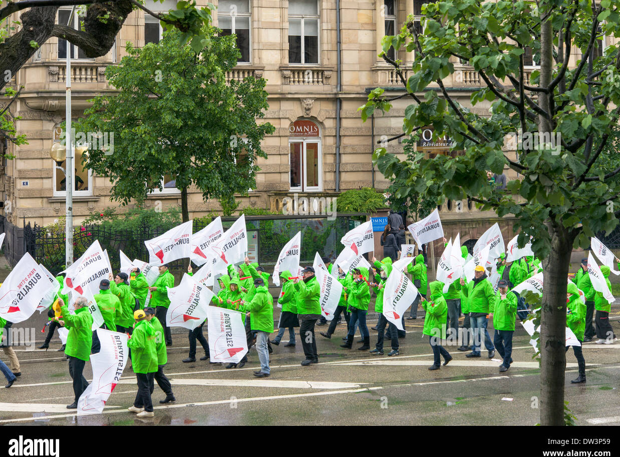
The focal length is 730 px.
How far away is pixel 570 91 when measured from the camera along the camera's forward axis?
6125 mm

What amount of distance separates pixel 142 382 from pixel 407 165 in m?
5.78

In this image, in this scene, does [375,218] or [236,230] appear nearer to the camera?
[236,230]

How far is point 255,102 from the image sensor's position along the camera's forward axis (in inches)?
796

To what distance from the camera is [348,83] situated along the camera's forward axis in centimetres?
2758

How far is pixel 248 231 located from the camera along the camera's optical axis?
2181 cm

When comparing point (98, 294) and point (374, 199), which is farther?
point (374, 199)

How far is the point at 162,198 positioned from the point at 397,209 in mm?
9488

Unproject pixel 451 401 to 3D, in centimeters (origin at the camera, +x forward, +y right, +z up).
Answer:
(1092, 211, -256)

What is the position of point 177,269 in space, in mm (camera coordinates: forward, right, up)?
(22119, -3994, -1231)

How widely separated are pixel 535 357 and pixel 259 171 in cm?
1878

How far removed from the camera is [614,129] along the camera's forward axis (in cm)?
851

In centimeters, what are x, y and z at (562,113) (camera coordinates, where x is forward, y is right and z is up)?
(612, 210, 95)

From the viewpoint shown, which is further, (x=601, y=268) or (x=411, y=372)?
(x=601, y=268)

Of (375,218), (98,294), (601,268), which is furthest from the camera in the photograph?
(375,218)

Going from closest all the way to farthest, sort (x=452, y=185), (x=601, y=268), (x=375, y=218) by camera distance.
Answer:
1. (x=452, y=185)
2. (x=601, y=268)
3. (x=375, y=218)

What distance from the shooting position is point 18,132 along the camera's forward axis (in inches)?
975

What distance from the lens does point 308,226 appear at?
22828mm

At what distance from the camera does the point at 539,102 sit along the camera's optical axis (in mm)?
6434

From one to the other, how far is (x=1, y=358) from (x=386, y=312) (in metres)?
7.37

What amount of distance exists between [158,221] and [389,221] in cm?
706

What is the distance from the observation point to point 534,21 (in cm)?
731
